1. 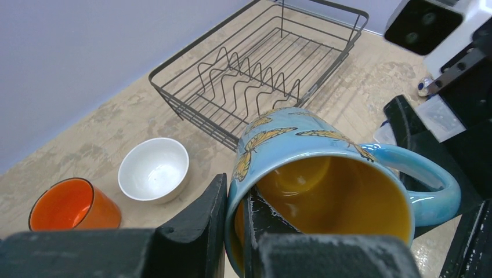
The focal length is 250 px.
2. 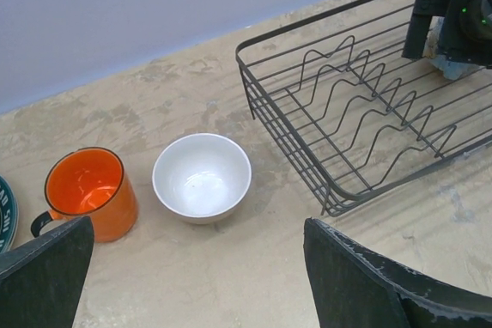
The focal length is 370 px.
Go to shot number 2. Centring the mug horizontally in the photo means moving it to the right.
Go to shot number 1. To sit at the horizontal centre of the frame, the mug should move left.
